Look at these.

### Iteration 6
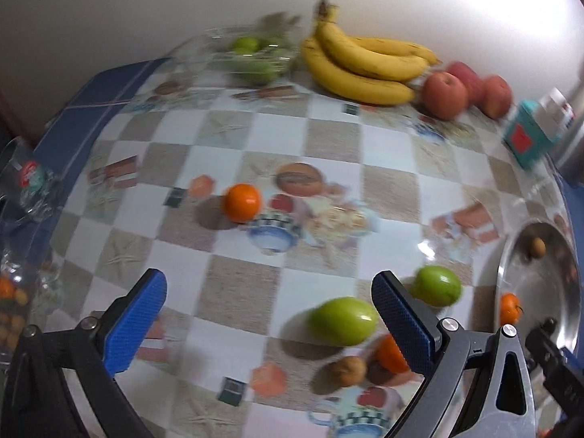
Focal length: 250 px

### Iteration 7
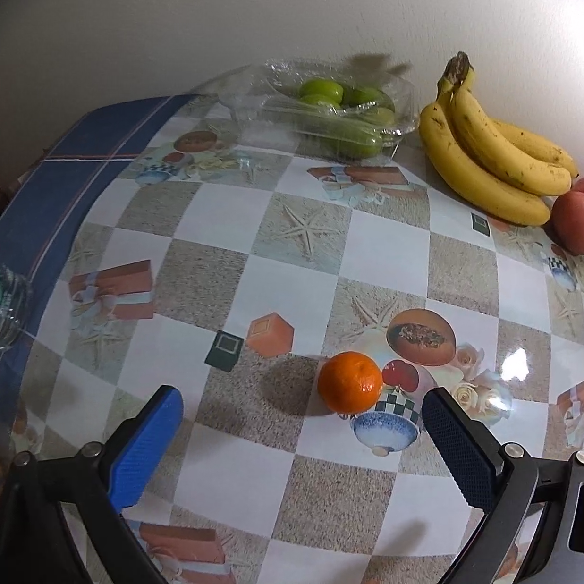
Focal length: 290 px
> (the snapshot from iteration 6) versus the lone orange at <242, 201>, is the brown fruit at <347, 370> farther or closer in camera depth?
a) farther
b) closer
b)
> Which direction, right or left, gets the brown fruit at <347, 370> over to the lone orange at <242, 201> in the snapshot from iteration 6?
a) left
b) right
a)
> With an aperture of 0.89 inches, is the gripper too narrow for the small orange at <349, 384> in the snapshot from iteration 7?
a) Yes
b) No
a)
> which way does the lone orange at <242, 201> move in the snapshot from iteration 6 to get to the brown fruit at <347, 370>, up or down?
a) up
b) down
b)
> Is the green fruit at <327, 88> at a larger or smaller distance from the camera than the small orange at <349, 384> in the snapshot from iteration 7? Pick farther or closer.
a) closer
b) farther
b)
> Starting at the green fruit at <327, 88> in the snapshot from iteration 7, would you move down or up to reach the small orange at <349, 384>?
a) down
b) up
a)
